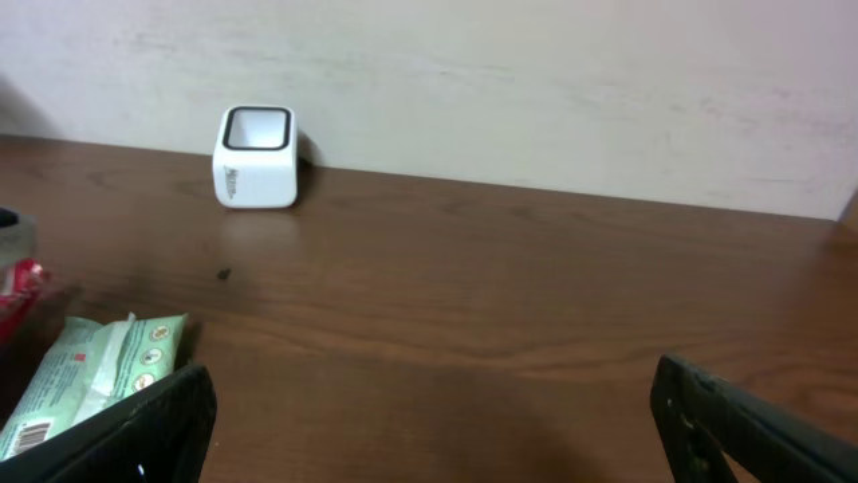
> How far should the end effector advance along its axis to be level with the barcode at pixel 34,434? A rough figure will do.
9 cm
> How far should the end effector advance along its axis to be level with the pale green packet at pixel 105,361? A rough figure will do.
14 cm
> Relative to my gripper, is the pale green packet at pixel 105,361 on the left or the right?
left
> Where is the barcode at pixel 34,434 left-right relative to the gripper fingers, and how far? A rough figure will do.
21 cm left
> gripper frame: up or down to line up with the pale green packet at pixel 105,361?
down
